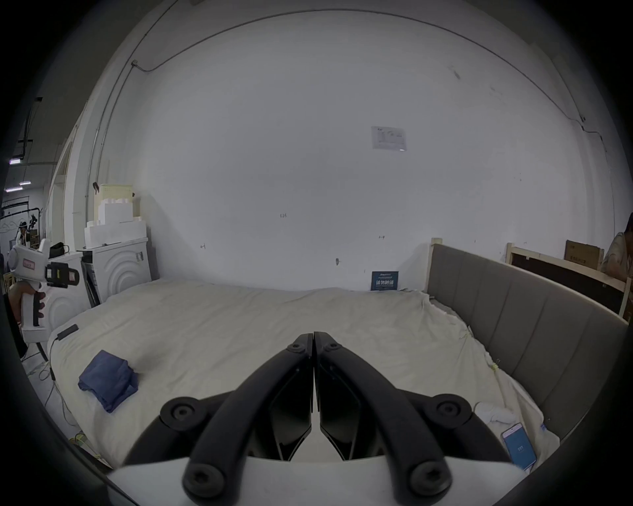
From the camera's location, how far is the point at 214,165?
1.127 meters

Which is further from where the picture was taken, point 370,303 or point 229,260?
point 229,260

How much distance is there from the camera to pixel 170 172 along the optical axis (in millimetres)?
1166

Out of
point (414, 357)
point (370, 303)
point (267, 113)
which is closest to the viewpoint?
point (414, 357)

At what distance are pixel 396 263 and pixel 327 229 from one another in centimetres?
49.2

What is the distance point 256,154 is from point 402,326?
1.284 metres

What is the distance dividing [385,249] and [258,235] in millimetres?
817

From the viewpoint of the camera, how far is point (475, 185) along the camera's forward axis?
97.3 cm

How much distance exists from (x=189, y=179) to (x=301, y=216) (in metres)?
0.957

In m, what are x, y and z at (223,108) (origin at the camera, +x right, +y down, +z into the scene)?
(-0.713, -1.110, 1.032)

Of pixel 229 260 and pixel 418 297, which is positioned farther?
pixel 229 260

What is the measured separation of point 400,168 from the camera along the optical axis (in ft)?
3.368

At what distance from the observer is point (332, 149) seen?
3.434ft

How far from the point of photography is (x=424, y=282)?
113.8cm

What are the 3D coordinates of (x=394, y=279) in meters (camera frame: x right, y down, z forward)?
(0.509, 0.173, 1.155)

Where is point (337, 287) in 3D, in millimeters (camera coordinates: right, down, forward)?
(133, 216, 1176)

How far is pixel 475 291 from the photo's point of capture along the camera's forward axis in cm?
56.0

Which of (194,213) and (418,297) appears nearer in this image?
(418,297)

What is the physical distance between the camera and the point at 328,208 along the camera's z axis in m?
1.117

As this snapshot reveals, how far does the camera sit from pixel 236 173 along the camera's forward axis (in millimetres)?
1125

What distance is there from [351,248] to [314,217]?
0.299m

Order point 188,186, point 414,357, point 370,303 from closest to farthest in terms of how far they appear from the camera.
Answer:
1. point 414,357
2. point 370,303
3. point 188,186

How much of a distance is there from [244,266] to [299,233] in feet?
1.484
